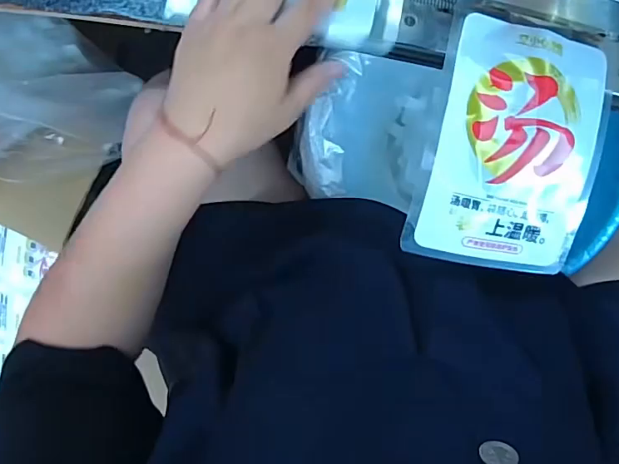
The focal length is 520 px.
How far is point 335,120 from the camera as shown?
540mm

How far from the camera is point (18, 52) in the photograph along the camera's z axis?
0.645m

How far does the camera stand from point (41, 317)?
0.355 m

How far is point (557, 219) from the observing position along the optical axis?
0.332 meters

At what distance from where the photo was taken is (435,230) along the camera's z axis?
33.5cm

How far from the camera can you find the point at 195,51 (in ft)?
1.107

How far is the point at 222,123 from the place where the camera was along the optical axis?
12.90 inches

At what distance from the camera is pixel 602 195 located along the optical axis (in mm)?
512

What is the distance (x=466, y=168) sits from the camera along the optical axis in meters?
0.324
